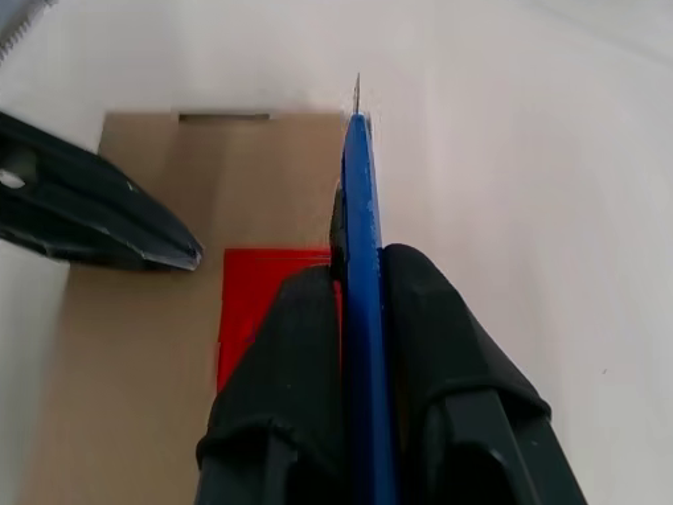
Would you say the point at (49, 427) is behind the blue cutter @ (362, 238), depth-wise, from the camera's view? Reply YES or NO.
YES

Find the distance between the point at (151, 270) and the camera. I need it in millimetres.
Around 170 mm.

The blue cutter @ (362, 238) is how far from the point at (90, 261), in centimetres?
approx 10.3 cm

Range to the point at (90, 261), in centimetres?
Around 15.3 cm.

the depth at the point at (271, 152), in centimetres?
Approximately 19.3 cm.

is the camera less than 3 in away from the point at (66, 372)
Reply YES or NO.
NO

